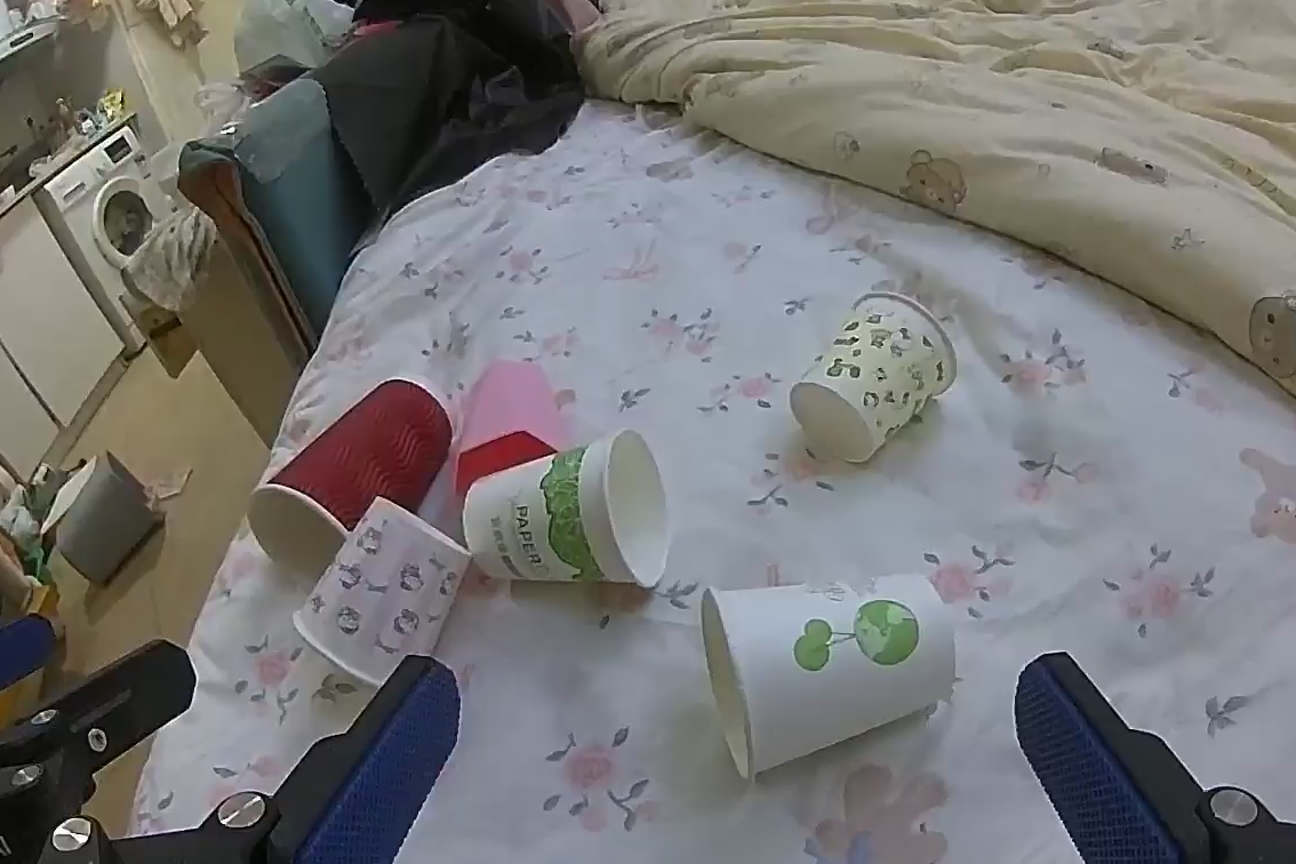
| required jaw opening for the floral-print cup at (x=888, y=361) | 5.5 cm |
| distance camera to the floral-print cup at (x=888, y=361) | 34.2 cm |
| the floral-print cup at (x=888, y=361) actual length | 9.3 cm |
